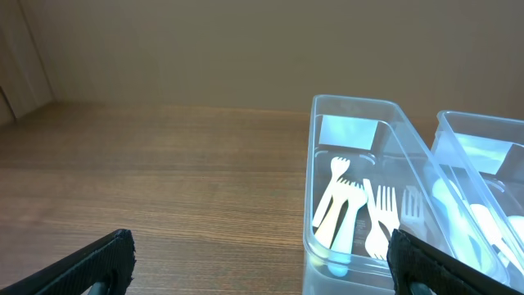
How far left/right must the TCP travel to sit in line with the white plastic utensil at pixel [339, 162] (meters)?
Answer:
right 0.126
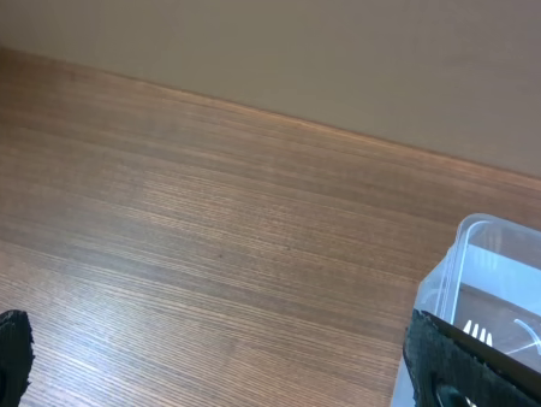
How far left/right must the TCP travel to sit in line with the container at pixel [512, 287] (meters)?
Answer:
right 0.250
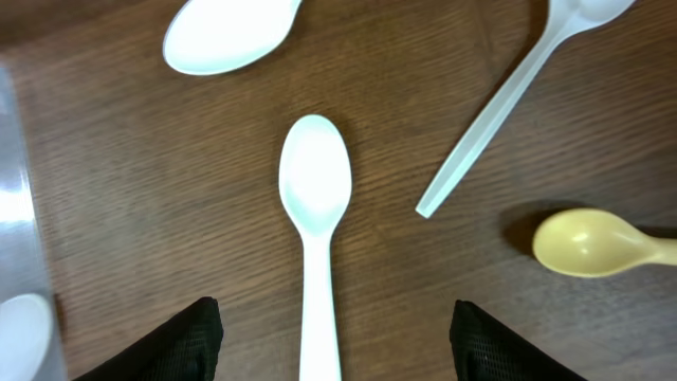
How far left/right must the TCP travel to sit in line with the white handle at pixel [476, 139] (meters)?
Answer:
right 0.067
